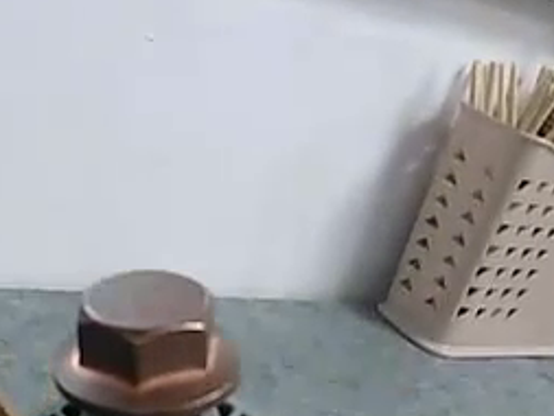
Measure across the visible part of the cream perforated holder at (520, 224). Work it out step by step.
Physical size ≈ 15.2 cm
Edge pixels: (471, 355), (553, 147)
Apparent size = √((553 - 471)² + (355 - 147)²) = 224 px
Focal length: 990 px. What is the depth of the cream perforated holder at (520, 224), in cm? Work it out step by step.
Distance = focal length · physical size / apparent size = 990 · 15.2 / 224 = 67.2 cm
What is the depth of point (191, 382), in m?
0.117
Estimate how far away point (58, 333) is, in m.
0.534
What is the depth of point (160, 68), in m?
0.542
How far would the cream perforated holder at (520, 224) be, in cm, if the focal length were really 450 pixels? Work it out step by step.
Distance = focal length · physical size / apparent size = 450 · 15.2 / 224 = 30.5 cm
